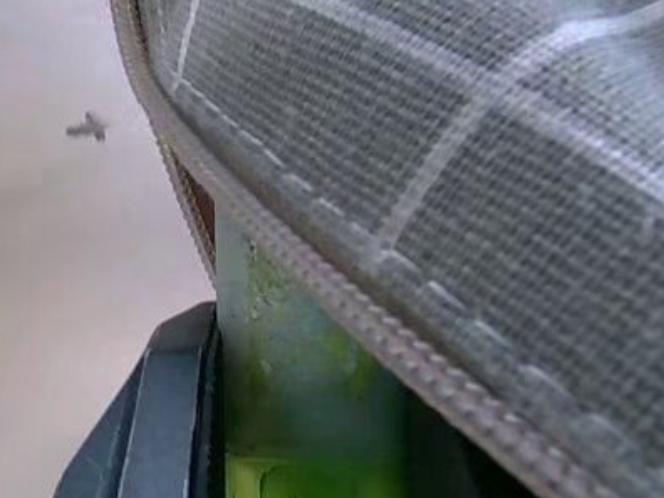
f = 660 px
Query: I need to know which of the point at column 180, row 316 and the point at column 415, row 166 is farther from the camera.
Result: It's the point at column 180, row 316.
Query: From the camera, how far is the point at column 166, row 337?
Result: Its depth is about 7.7 centimetres.
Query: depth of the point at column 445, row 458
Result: 7.1 centimetres from the camera.
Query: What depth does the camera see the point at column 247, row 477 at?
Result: Roughly 7.9 centimetres.
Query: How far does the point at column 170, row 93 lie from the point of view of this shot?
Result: 6.7 centimetres from the camera.
